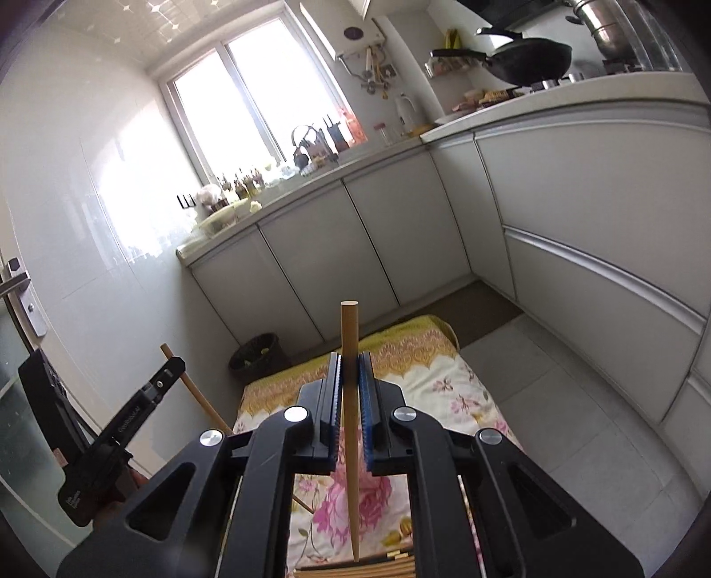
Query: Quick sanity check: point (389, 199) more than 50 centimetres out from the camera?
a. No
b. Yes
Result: b
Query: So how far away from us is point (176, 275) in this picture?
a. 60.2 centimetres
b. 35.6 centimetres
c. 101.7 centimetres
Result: c
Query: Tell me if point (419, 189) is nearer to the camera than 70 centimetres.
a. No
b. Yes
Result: a
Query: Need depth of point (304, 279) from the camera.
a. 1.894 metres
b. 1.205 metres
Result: b
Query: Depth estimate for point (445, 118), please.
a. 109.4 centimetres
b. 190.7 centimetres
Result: a
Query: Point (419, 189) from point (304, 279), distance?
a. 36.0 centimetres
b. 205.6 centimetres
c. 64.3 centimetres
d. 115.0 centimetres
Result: c
